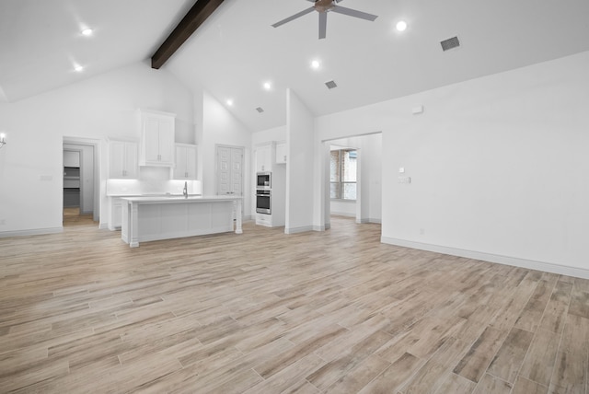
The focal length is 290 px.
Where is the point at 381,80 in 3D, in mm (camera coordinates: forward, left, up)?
(5375, -1626, 2177)

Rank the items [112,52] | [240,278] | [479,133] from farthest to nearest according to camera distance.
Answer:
[112,52]
[479,133]
[240,278]

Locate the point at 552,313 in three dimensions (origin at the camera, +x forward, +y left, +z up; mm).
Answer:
(2621, -2354, -1062)

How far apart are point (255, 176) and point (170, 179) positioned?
240 cm

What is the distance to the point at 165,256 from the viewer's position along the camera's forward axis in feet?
14.8

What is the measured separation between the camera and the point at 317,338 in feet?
6.98

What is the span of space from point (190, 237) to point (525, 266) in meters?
5.84

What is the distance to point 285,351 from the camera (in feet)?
6.42

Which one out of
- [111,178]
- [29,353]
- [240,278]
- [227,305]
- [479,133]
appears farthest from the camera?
[111,178]

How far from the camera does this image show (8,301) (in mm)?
2756

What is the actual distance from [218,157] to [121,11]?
4.75 meters

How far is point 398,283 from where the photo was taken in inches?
133

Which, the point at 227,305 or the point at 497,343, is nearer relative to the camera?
the point at 497,343

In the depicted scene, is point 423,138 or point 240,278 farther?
point 423,138

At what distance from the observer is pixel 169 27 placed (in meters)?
6.29

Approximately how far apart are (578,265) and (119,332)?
5.23m

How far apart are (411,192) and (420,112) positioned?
1.46 m

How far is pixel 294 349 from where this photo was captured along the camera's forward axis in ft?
6.50

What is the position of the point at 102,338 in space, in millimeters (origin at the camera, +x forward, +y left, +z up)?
(2109, 1408, -1037)

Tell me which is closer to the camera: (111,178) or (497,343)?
(497,343)

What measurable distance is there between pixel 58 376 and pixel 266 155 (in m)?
6.76

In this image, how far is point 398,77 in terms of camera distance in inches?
203

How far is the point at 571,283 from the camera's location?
11.5ft
